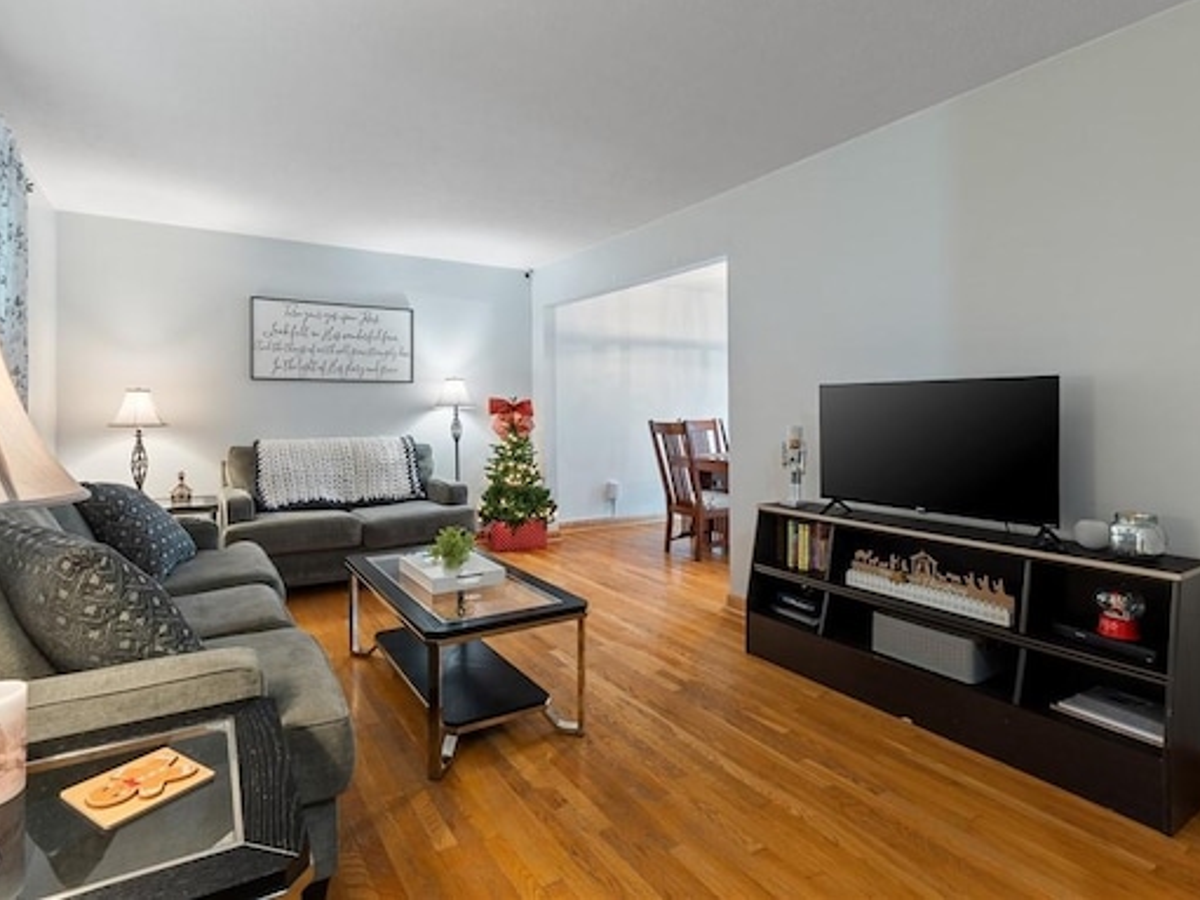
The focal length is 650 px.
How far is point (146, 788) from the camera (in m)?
1.03
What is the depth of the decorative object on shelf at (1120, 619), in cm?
202.0
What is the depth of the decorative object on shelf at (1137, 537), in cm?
200.6
